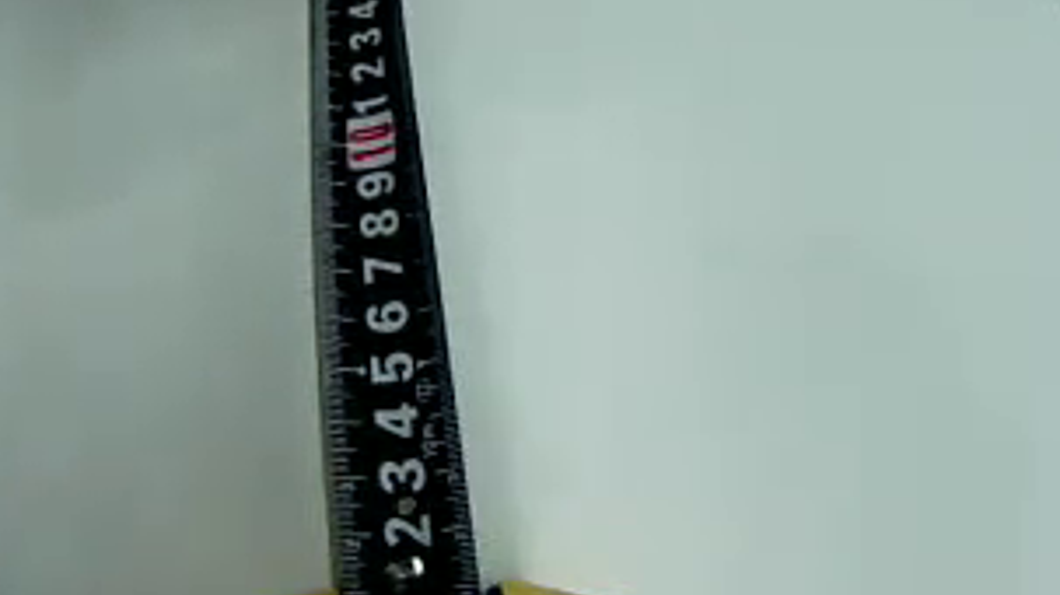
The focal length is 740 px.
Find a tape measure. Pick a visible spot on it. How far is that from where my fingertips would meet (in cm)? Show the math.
Where the fingertips would meet: at (447, 580), depth ≈ 12.5 cm
Tape measure: at (400, 516), depth ≈ 11.6 cm
Ahead = object depth - fingertip depth = 11.6 - 12.5 = -0.9 cm
Right of the fingertips ≈ -0.8 cm
Down from the fingertips ≈ -1.7 cm
Total distance = √(ahead² + right² + down²) = √((-0.9)² + (-0.8)² + (-1.7)²) = 2.1 cm
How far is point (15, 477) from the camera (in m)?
0.14
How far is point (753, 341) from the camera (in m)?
0.15
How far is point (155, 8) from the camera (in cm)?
19.2
